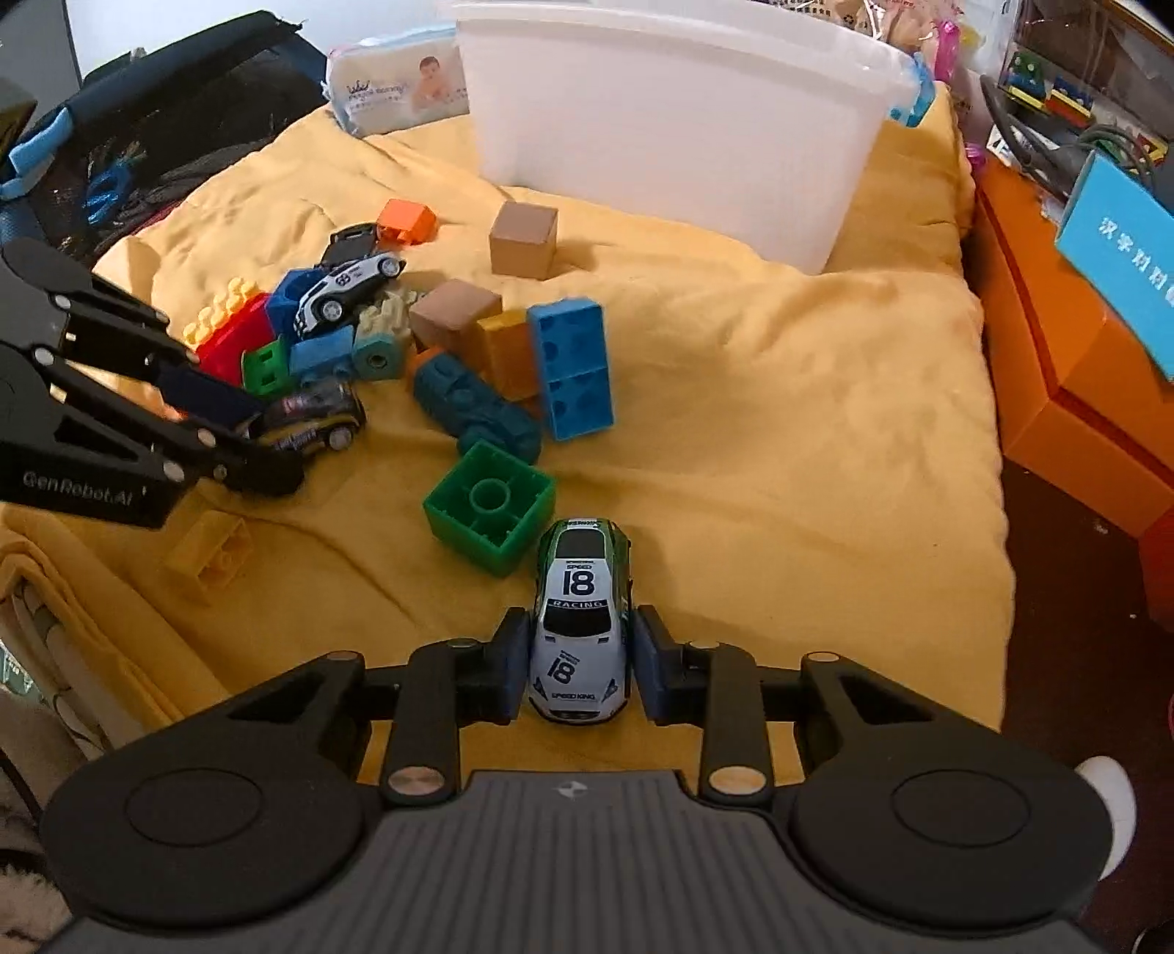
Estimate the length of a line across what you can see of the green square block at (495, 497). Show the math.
True size ≈ 3.4 cm
Endpoints: (459, 551), (520, 461)
Size in the image = √((520 − 459)² + (551 − 461)²) = 109 px
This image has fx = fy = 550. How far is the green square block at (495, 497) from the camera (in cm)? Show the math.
Depth = focal length × true size ÷ size in the image = 550 × 3.4 ÷ 109 = 17.2 cm
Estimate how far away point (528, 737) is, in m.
0.14
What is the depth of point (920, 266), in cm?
28.5
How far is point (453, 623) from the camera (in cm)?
16.0
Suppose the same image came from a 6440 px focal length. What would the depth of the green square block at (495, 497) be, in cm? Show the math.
Depth = focal length × true size ÷ size in the image = 6440 × 3.4 ÷ 109 = 200.9 cm
